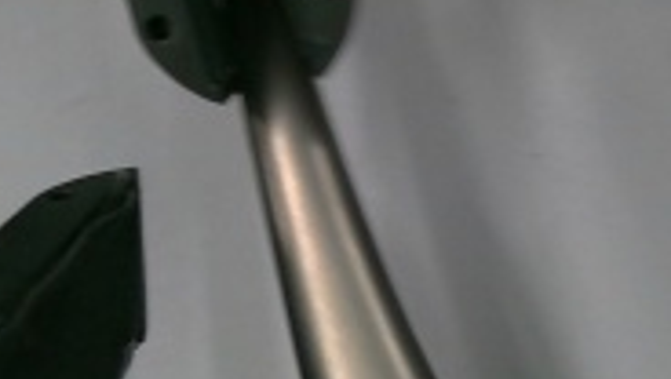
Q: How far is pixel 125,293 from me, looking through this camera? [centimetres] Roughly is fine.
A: About 9 centimetres.
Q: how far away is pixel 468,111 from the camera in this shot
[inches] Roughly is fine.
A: About 7 inches.
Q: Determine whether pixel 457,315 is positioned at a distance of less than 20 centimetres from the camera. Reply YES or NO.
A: YES.
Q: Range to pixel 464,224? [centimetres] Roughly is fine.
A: About 16 centimetres.
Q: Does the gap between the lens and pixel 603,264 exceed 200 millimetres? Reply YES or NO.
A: NO.
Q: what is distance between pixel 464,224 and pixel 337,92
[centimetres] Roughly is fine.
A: About 4 centimetres.
